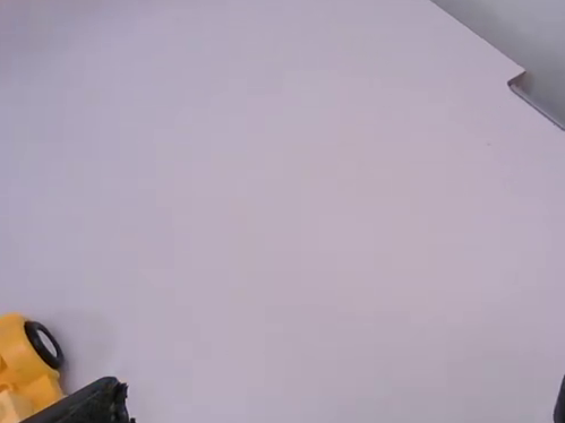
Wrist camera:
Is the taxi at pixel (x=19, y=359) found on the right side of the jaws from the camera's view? No.
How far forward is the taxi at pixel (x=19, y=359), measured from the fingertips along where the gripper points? 8.8 cm.
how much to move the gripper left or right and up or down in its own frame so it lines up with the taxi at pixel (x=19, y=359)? Left by 14.9 cm / down by 6.7 cm.
